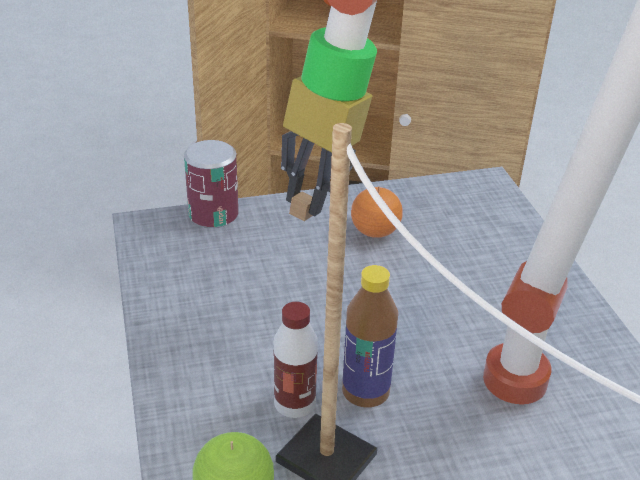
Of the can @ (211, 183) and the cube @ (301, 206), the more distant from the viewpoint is the can.
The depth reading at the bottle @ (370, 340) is 93.8 centimetres.
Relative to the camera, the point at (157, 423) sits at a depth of 97.6 centimetres.
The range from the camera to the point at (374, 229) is 122.8 centimetres.
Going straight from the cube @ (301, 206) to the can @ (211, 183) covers 23.8 centimetres.
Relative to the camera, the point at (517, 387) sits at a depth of 99.2 centimetres.
